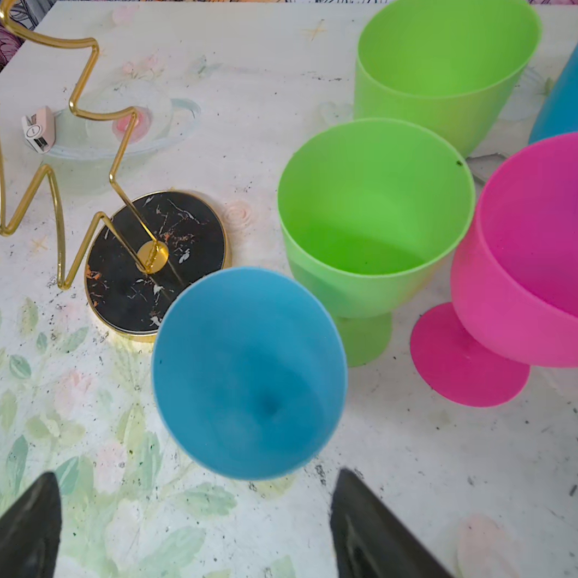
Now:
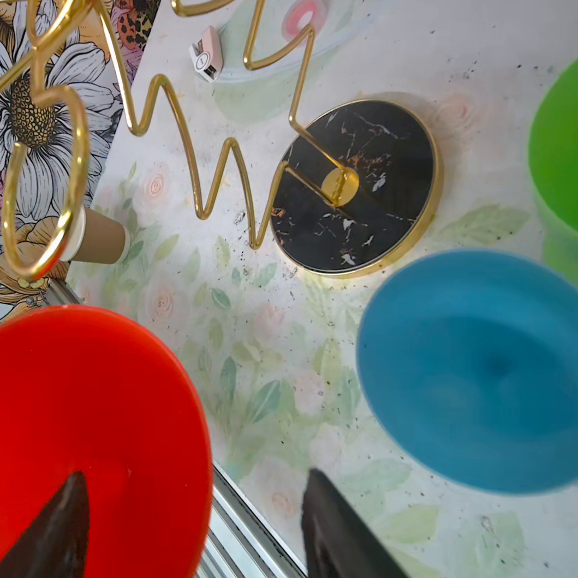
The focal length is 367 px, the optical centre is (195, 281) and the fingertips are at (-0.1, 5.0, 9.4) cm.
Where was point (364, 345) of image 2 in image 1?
[160, 358]
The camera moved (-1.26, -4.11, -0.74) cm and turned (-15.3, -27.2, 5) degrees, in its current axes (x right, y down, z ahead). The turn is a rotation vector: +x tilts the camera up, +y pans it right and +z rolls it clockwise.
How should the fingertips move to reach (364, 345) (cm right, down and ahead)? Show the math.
Same point in image 1: (160, 358)
Lens distortion: small
Corrected for the turn = (160, 358) rotated by (15.3, 27.2, -5) degrees = (344, 254)
Shift in y = 254 − 345 = -91 px
Pixels from centre = 254 − 281 = -27 px
Depth = (focal length × move down − pixels from centre × move ahead) / shift = (367 × (-4.11) − (-27) × (-0.74)) / (-91) = (-1508.37 − 19.98) / (-91) = -1528.35 / (-91) = 16.8 cm
Right of the camera ≈ 7.8 cm
Down from the camera ≈ 2.7 cm
From the fingertips = (right, down, depth) − fingertips = (7.8, 2.7, 16.8) − (-0.1, 5.0, 9.4) = (7.9, -2.3, 7.4) cm
Is that point where the fingertips would close? no
